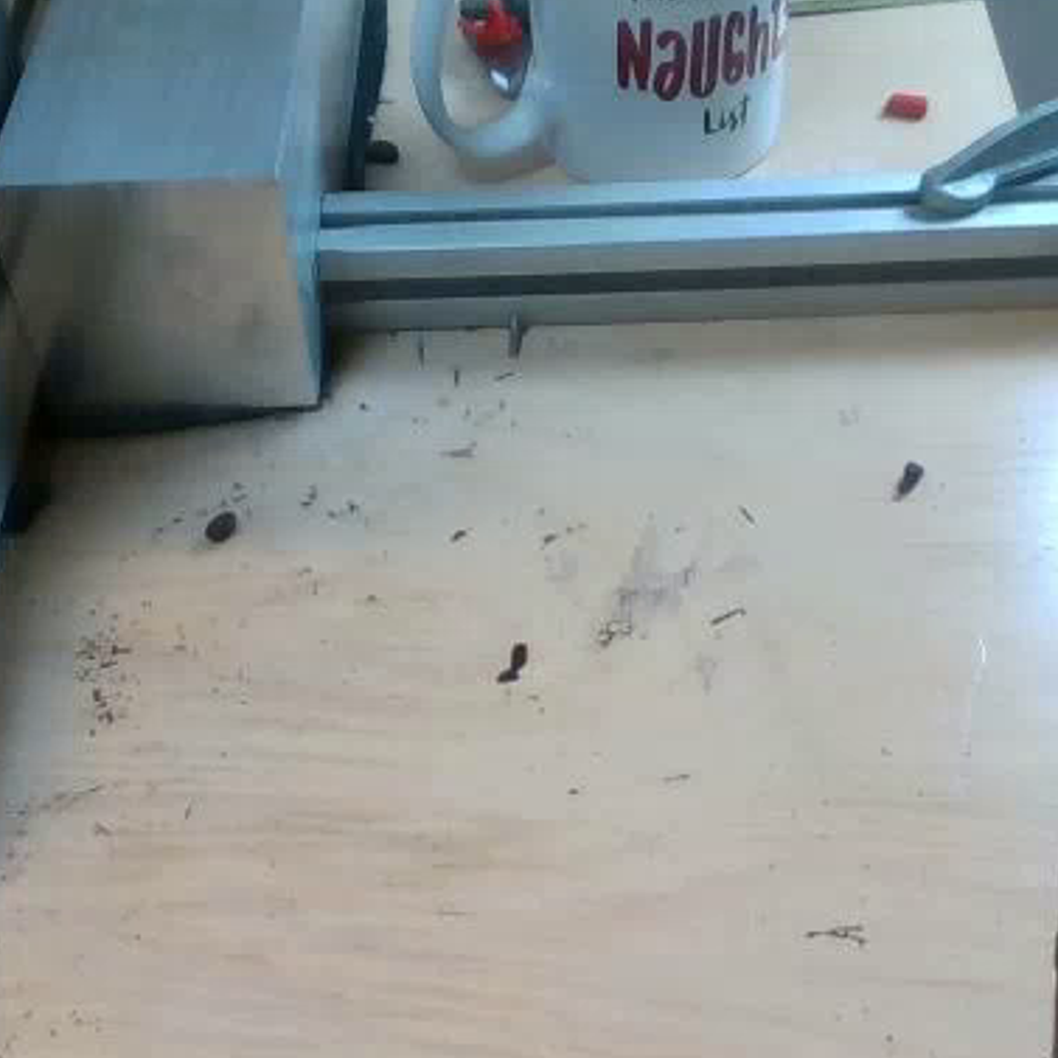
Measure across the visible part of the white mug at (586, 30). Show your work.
Real size ≈ 11.8 cm
Opposite edges: (413, 30), (787, 30)
Size in the image = 787 − 413 = 374 px
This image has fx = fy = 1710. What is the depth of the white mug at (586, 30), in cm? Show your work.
Depth = focal length × real size / size in the image = 1710 × 11.8 / 374 = 54.0 cm
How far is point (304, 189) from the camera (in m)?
0.482
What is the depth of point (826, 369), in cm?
49.8
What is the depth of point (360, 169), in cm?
57.2
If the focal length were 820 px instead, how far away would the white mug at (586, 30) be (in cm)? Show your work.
Depth = focal length × real size / size in the image = 820 × 11.8 / 374 = 25.9 cm
